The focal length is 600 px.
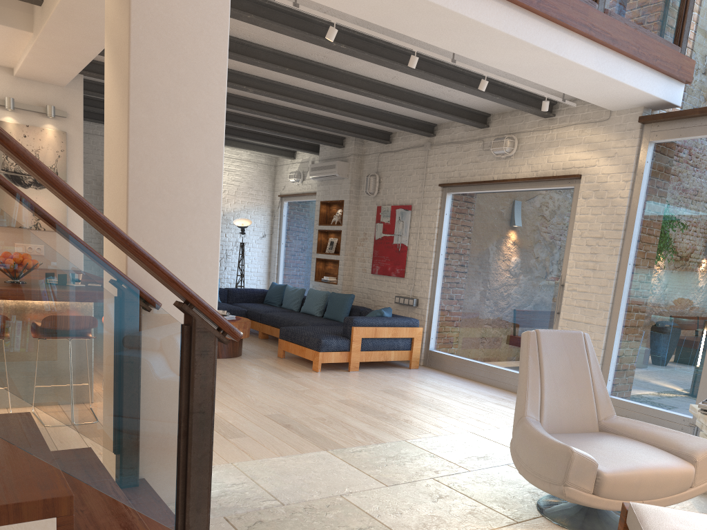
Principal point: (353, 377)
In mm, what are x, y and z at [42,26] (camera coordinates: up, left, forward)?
(2521, 2236, 4327)

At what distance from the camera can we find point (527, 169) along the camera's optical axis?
641 cm

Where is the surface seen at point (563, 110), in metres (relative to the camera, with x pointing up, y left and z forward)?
(2.68, -2.10, 6.03)

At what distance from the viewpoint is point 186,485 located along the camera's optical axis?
2.07 metres

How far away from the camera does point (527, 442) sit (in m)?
3.22

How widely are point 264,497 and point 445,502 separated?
3.38ft

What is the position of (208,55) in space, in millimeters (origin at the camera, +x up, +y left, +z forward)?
(1473, 662, 2755)

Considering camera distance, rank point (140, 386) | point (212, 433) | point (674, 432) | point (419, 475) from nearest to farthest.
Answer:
point (140, 386) < point (212, 433) < point (674, 432) < point (419, 475)

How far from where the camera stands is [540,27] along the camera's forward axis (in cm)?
415

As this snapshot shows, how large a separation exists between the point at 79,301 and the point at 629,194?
17.1 ft

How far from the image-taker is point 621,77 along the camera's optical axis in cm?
474

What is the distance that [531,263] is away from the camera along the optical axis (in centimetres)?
654

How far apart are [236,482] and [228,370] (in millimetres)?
3265

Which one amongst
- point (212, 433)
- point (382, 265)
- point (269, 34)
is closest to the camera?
point (212, 433)

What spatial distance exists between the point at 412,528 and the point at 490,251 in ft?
15.5

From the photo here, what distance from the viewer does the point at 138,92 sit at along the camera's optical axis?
2.62 m

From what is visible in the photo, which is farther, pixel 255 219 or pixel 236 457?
pixel 255 219

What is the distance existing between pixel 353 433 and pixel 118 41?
116 inches

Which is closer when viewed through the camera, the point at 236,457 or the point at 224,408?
the point at 236,457

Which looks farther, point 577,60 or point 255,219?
point 255,219

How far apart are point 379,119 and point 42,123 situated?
11.8 ft

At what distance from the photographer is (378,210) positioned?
8.50m

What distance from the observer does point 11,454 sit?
213cm
